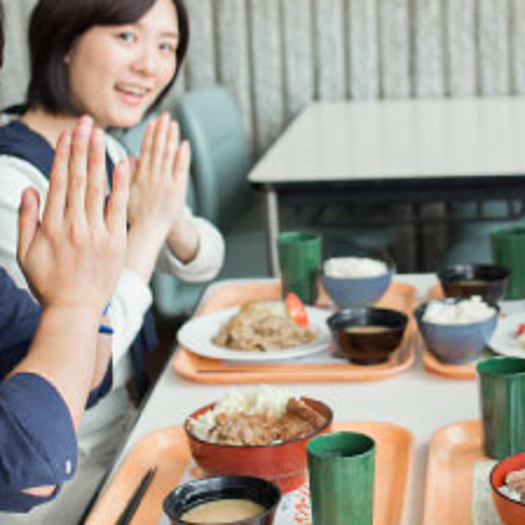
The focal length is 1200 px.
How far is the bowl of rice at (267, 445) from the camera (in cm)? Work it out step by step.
Edges: (183, 426), (332, 426)
Physical span ≈ 18.3 cm
Apparent span = 332 - 183 = 149 px
Distance from the camera = focal length × physical span / apparent span = 1200 × 18.3 / 149 = 147.4 cm
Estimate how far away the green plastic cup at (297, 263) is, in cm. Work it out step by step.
Edges: (302, 230), (305, 304)
Physical span ≈ 13.0 cm
Apparent span = √((305 - 302)² + (304 - 230)²) = 74 px
Distance from the camera = focal length × physical span / apparent span = 1200 × 13.0 / 74 = 210.8 cm
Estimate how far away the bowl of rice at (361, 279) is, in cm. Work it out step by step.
Edges: (321, 282), (391, 282)
Physical span ≈ 12.2 cm
Apparent span = 391 - 321 = 70 px
Distance from the camera = focal length × physical span / apparent span = 1200 × 12.2 / 70 = 209.1 cm
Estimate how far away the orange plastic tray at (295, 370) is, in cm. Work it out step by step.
Edges: (178, 346), (419, 343)
Physical span ≈ 36.5 cm
Apparent span = √((419 - 178)² + (346 - 343)²) = 241 px
Distance from the camera = focal length × physical span / apparent span = 1200 × 36.5 / 241 = 181.7 cm
